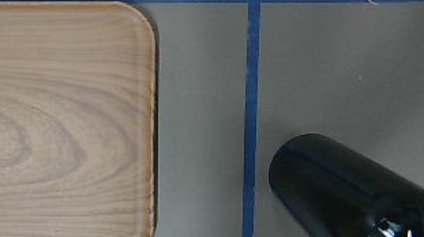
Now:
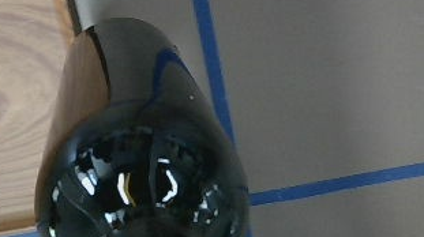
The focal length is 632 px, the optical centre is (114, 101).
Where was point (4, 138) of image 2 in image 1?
[74, 187]
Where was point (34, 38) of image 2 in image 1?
[120, 114]
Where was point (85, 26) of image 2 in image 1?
[160, 113]
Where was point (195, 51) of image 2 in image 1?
[239, 151]
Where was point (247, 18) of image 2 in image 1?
[283, 134]
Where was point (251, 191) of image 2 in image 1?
out of view
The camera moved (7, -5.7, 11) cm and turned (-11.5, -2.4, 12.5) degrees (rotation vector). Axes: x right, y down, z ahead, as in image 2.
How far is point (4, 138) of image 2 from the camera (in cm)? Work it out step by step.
In image 1: (74, 187)
Lens distortion: small
With the camera's turn undone = (74, 187) rotated by (11.5, 2.4, -12.5) degrees = (106, 64)
Disparity in x = 106 − 4 = 102 px
Pixels from centre = 106 − 114 = -8 px
Depth = (focal length × move right − pixels from centre × move ahead) ÷ disparity = (632 × 7 − (-8) × 11) ÷ 102 = (4424 − (-88)) ÷ 102 = 4512 ÷ 102 = 44.2 cm
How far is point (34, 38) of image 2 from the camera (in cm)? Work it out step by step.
In image 1: (120, 114)
Lens distortion: small
With the camera's turn undone = (120, 114) rotated by (11.5, 2.4, -12.5) degrees = (135, -18)
Disparity in x = 135 − 34 = 101 px
Pixels from centre = 135 − 114 = 21 px
Depth = (focal length × move right − pixels from centre × move ahead) ÷ disparity = (632 × 7 − 21 × 11) ÷ 101 = (4424 − 231) ÷ 101 = 4193 ÷ 101 = 41.5 cm
